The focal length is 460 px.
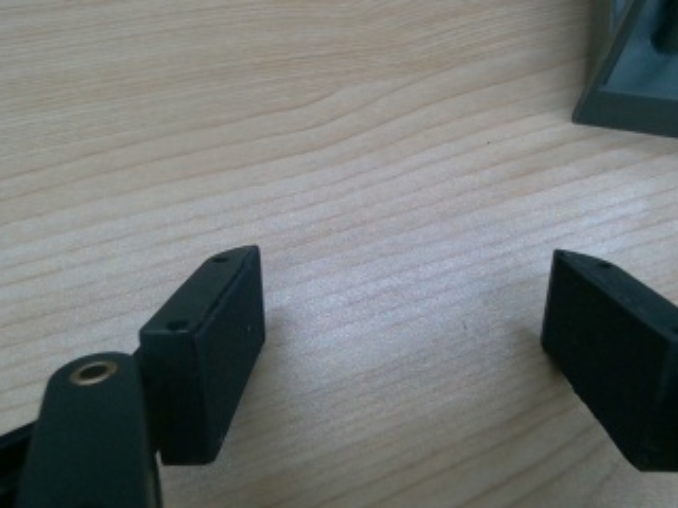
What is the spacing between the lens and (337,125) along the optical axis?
0.464 ft

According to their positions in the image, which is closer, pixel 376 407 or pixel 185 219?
pixel 376 407

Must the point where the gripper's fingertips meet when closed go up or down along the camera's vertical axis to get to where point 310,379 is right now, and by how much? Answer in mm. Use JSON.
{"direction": "down", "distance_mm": 21}

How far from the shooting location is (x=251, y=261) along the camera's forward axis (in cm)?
9.1

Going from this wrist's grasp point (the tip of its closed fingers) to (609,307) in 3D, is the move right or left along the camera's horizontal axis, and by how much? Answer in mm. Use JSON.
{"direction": "right", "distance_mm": 27}

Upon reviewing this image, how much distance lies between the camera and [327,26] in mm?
165

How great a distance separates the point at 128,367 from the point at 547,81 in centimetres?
15.0

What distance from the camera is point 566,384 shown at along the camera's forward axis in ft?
0.337

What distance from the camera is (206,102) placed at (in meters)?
0.147

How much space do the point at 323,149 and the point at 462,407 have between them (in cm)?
8.1

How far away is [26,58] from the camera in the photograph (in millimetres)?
160

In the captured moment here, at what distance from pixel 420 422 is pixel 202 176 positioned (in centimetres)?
8.8

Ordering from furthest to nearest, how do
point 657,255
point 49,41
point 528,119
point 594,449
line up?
point 49,41
point 528,119
point 657,255
point 594,449

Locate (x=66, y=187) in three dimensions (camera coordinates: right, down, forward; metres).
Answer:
(-0.076, -0.019, 0.132)

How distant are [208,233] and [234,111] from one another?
45mm

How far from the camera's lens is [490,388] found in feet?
0.337

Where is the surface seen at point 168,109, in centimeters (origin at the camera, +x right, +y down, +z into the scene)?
(-5.3, -4.6, 14.6)

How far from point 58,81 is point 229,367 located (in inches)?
5.08

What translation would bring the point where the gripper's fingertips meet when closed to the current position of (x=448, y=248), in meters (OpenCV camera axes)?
(0.014, -0.009, 0.007)

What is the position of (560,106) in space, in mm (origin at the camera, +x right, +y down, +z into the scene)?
(71, -48, 145)

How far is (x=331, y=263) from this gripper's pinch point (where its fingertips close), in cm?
1.9

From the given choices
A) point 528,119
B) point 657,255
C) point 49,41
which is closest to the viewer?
point 657,255

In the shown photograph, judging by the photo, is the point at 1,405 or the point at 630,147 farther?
the point at 630,147

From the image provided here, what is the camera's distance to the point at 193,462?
0.232 feet

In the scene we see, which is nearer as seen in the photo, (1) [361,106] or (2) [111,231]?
(2) [111,231]

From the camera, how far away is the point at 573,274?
8.0 centimetres

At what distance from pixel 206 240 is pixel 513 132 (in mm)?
97
